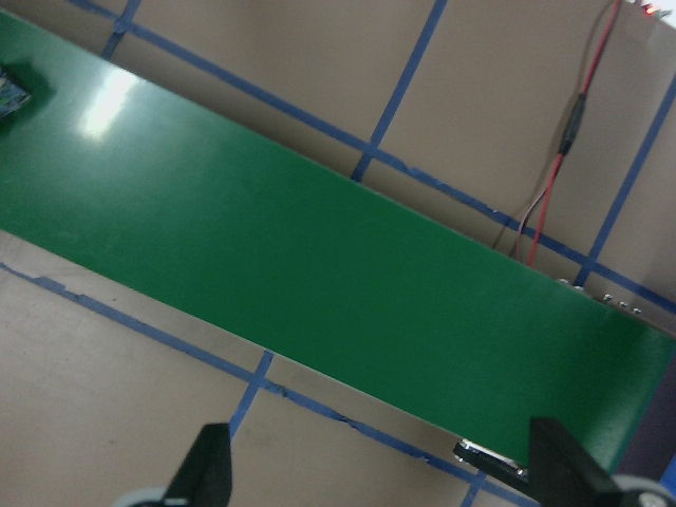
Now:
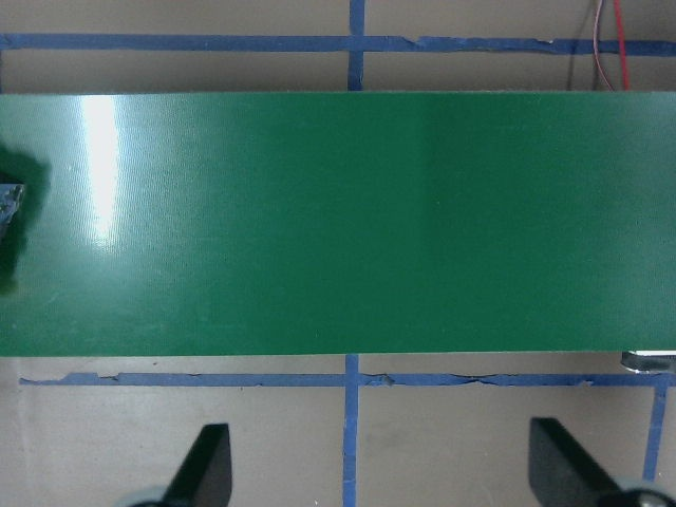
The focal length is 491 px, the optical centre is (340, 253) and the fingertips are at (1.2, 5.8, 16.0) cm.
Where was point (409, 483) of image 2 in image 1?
[261, 481]
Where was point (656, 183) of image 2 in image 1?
[516, 331]
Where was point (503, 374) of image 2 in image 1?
[368, 426]
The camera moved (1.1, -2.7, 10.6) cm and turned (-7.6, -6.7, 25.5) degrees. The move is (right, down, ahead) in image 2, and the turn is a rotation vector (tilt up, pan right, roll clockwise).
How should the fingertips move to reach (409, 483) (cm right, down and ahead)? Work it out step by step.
Same point in image 1: (261, 481)
Lens distortion: small
Without the rotation = (261, 481) rotated by (7.6, 6.7, -25.5) degrees = (406, 406)
Shift in y = 406 - 483 = -77 px
Pixels from centre = 406 - 253 = 153 px
Depth = (focal length * move down - pixels from centre * move ahead) / shift = (491 * (-2.7) - 153 * 10.6) / (-77) = (-1325.7 - 1621.8) / (-77) = -2947.5 / (-77) = 38.3 cm
Right of the camera = (x - centre x) * depth / focal length = (409 - 340) * 38.3 / 491 = 5.4 cm
Down from the camera = (y - centre y) * depth / focal length = (483 - 253) * 38.3 / 491 = 17.9 cm
From the fingertips = (right, down, depth) - fingertips = (5.4, 17.9, 38.3) - (1.2, 5.8, 16.0) = (4.2, 12.1, 22.3) cm
Would the fingertips close on that exact spot? no
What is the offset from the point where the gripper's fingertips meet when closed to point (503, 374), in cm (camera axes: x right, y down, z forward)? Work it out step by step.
Same point in image 1: (368, 426)
Lens distortion: small
Without the rotation = (368, 426) rotated by (7.6, 6.7, -25.5) degrees = (480, 320)
Shift in y = 320 - 374 = -54 px
Pixels from centre = 320 - 253 = 67 px
Depth = (focal length * move down - pixels from centre * move ahead) / shift = (491 * (-2.7) - 67 * 10.6) / (-54) = (-1325.7 - 710.2) / (-54) = -2035.9 / (-54) = 37.7 cm
Right of the camera = (x - centre x) * depth / focal length = (503 - 340) * 37.7 / 491 = 12.5 cm
Down from the camera = (y - centre y) * depth / focal length = (374 - 253) * 37.7 / 491 = 9.3 cm
From the fingertips = (right, down, depth) - fingertips = (12.5, 9.3, 37.7) - (1.2, 5.8, 16.0) = (11.3, 3.5, 21.7) cm
Would the fingertips close on that exact spot? no
